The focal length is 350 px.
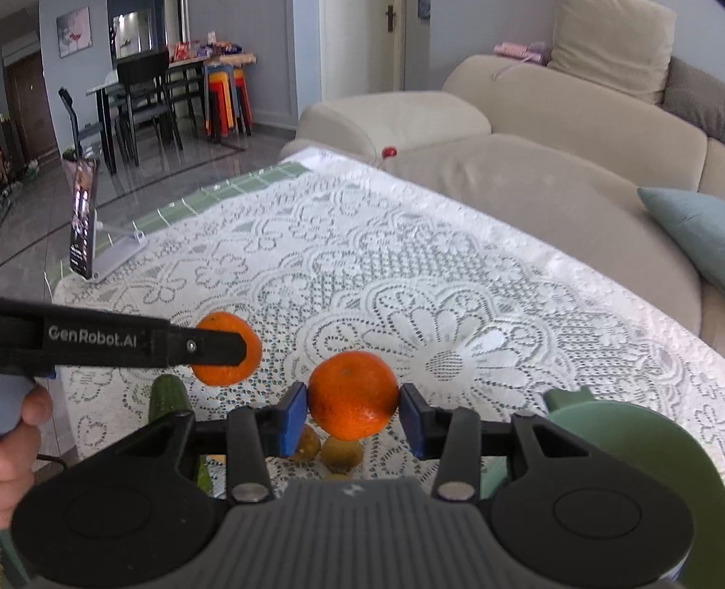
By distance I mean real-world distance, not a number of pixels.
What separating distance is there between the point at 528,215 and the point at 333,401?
510 millimetres

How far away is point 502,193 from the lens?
1.903 ft

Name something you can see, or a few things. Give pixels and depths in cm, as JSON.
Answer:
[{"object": "cucumber", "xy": [168, 397], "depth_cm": 21.9}, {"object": "green bowl", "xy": [641, 442], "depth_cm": 15.2}, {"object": "stand", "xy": [118, 256], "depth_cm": 41.1}, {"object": "beige sofa", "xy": [547, 123], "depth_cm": 94.3}]

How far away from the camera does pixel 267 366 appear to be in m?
0.286

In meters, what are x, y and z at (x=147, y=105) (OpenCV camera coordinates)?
(-1.896, -1.711, 2.361)

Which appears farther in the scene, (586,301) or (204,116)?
(204,116)

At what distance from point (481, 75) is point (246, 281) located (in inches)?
46.34

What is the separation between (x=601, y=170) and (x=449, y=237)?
2.207 feet

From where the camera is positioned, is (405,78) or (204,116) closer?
(204,116)

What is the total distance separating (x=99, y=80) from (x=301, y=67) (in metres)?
3.039

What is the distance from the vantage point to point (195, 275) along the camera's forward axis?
0.387 meters

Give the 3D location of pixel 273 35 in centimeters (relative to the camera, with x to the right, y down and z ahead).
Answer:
(-59.7, -180.0, 188.8)

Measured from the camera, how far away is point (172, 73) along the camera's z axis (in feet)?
7.317

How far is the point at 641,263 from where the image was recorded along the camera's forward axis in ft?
1.407

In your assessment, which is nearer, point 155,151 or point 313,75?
point 313,75

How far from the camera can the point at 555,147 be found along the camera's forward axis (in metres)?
0.945

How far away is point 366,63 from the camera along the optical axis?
2363 mm

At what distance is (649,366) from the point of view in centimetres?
27.7
